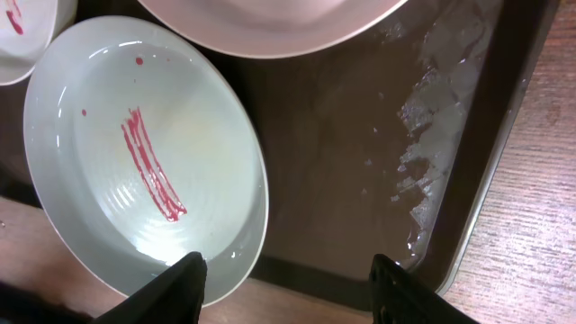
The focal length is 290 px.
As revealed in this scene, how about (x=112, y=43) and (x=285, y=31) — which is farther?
(x=112, y=43)

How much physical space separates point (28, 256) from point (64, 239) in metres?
0.160

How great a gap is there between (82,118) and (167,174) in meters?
0.078

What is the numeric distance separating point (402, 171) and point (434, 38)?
0.217ft

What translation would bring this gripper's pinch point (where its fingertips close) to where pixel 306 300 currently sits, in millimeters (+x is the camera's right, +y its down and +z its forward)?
(15, 64, 112)

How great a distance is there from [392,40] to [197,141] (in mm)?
126

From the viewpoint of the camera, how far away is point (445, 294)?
171mm

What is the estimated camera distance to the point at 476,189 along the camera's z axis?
0.471 ft

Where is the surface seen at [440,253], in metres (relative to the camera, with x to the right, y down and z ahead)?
(0.086, 0.051, 0.161)

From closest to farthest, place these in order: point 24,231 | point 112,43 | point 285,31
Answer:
point 285,31
point 112,43
point 24,231

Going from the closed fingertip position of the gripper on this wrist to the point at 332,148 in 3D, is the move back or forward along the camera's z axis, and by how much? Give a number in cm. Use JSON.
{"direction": "forward", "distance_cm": 7.0}

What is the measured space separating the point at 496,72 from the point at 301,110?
0.092 meters

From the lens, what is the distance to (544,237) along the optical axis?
0.469 feet

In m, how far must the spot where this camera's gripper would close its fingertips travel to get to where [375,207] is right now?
0.090

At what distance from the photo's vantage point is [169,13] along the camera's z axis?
0.148 meters

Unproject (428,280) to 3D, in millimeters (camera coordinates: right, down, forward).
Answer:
(81, 68, 164)

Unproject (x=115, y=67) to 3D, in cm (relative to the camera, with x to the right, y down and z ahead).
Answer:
(-11.0, -6.0, 18.8)

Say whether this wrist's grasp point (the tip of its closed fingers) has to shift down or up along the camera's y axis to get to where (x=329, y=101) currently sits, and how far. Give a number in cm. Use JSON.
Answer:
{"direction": "up", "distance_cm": 6.7}

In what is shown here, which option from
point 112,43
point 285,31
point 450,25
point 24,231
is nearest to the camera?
point 450,25

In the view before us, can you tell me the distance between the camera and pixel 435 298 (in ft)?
0.212

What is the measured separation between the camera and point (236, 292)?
0.229 meters

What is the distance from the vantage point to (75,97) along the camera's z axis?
20.6 cm

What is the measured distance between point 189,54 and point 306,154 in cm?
8.6

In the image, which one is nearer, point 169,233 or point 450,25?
point 450,25

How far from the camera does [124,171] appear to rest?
21.6 cm

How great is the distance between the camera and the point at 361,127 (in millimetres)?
155

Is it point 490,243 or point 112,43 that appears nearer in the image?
point 490,243
